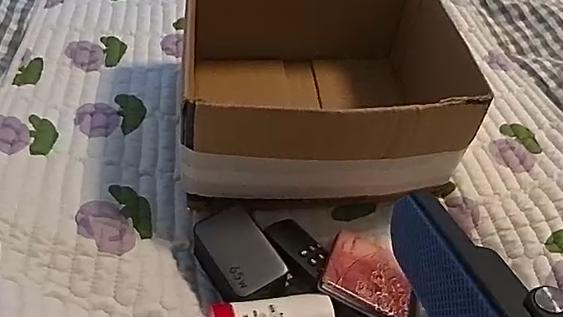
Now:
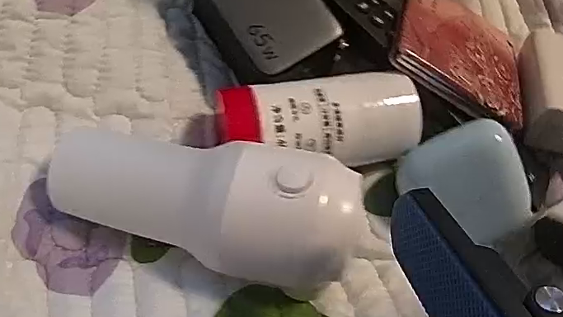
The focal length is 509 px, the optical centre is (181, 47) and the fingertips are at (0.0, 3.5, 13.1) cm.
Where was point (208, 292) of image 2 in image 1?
out of view
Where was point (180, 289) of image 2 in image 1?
out of view
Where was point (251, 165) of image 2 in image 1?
out of view
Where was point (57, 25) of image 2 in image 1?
[110, 260]
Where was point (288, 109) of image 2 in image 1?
[252, 316]
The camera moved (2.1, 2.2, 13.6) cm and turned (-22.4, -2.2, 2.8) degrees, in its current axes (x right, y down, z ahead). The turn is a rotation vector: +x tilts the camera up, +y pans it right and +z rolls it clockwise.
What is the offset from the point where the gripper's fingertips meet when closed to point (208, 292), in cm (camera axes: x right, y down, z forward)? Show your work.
Same point in image 1: out of view, so can't triangulate
Estimated depth ≈ 15.1 cm
Right of the camera ≈ 0.9 cm
Down from the camera ≈ 7.9 cm
From the fingertips = (right, down, depth) - fingertips = (0.9, 7.9, 15.1) - (0.0, 3.5, 13.1) = (0.9, 4.4, 2.0) cm
Would closing now pinch that exact spot? no
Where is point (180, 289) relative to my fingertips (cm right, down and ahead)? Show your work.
Same point in image 1: out of view, so can't triangulate
Estimated depth ≈ 15.2 cm
Right of the camera ≈ -0.1 cm
Down from the camera ≈ 7.9 cm
From the fingertips = (right, down, depth) - fingertips = (-0.1, 7.9, 15.2) - (0.0, 3.5, 13.1) = (-0.1, 4.4, 2.1) cm
Would closing now pinch that exact spot? no
